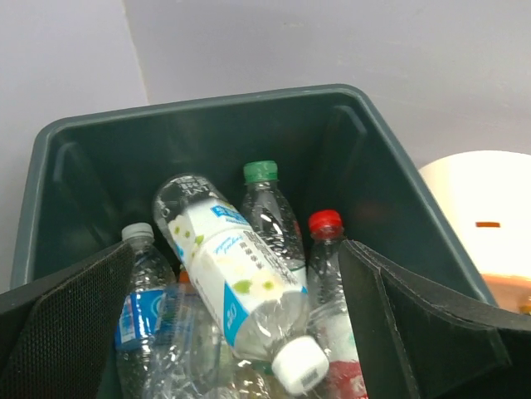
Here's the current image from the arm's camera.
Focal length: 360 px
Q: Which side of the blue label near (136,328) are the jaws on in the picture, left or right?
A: Right.
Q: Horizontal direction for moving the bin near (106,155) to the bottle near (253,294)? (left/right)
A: Right.
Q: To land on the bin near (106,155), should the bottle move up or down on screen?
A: Up.
